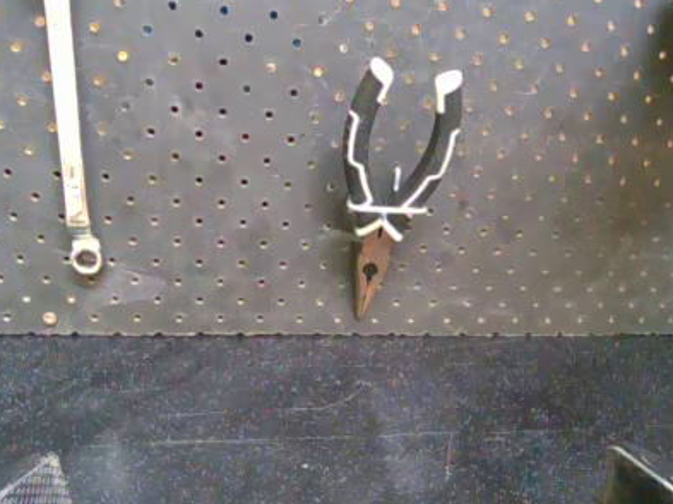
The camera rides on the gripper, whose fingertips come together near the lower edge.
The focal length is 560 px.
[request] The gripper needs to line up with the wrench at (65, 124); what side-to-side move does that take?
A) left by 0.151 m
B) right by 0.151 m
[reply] A) left by 0.151 m
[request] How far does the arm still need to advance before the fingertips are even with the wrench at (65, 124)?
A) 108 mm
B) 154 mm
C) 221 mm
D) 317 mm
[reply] C) 221 mm
